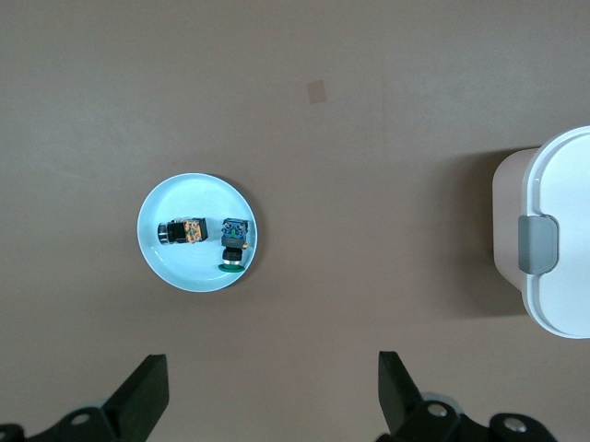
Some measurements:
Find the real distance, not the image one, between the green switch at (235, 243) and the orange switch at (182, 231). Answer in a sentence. A string stretched from the green switch at (235, 243) to the orange switch at (182, 231) would measure 81 mm.
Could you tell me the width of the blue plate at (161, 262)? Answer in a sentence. The true width of the blue plate at (161, 262) is 185 mm.
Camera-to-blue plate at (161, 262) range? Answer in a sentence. From where the picture was taken, the blue plate at (161, 262) is about 562 mm away.
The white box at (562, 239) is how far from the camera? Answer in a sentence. The camera sees the white box at (562, 239) at a depth of 380 mm.
